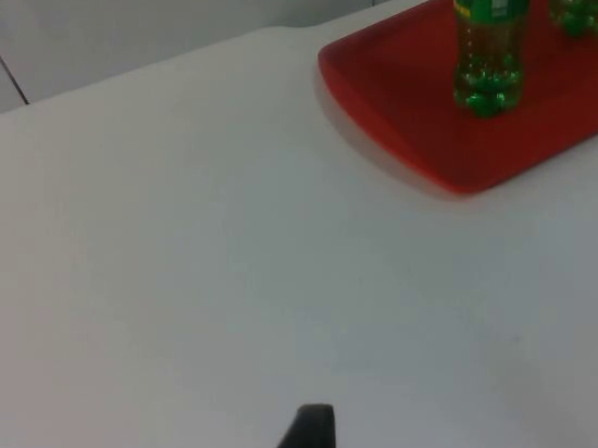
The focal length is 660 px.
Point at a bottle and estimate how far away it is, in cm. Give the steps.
Position in the image: (489, 75)
Endpoints: (459, 54), (520, 54)
Span in the image = 520 - 459 = 61 px
True span: about 5.1 cm
Depth = focal length * true span / span in the image = 660 * 5.1 / 61 = 55.2 cm
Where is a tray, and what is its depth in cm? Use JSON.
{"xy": [387, 74], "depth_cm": 65.8}
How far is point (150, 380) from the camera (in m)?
0.469
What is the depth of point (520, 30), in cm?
54.9
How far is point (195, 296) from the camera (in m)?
0.513
